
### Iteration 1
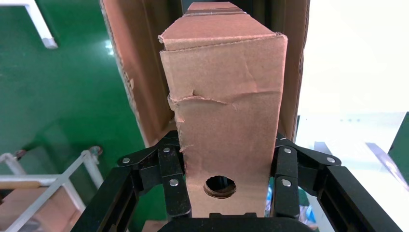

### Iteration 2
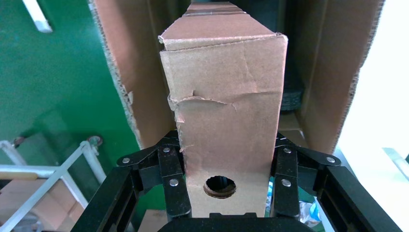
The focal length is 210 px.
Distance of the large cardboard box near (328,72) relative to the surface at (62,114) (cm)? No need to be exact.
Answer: ~170 centimetres
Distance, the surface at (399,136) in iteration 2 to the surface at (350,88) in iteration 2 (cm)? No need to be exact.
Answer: ~110 centimetres
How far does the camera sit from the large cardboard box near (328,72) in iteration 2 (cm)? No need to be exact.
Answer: ~30 centimetres
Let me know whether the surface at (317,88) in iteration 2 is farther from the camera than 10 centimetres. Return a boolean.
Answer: True
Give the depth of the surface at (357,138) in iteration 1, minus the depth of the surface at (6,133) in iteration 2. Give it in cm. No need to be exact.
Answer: -68 centimetres
